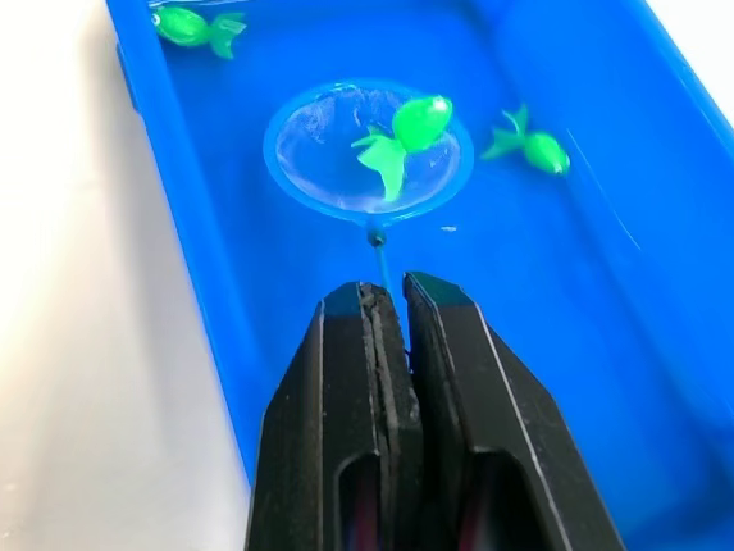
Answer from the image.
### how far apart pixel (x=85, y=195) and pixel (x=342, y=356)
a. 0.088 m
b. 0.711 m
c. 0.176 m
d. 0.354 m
c. 0.176 m

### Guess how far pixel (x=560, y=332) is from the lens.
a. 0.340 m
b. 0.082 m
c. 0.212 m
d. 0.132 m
c. 0.212 m

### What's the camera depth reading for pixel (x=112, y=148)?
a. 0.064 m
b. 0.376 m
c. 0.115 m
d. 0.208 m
d. 0.208 m

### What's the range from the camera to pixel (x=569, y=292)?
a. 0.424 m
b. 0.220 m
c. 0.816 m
b. 0.220 m

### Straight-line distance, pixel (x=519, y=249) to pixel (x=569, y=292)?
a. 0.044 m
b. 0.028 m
b. 0.028 m

